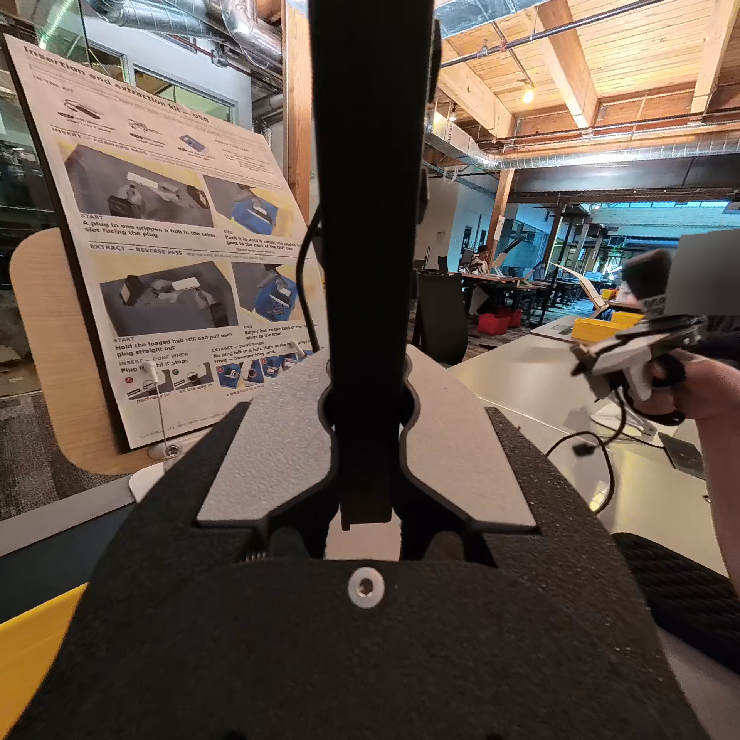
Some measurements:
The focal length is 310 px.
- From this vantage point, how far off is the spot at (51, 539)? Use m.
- It's roughly 0.36 meters from the lens.
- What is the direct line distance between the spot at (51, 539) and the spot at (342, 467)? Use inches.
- The distance is about 19 inches.
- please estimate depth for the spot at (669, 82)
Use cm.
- Around 395 centimeters.
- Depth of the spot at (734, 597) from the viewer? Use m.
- Around 0.37 meters.
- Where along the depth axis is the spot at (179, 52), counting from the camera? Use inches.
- Roughly 114 inches.
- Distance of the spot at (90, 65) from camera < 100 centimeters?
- No.
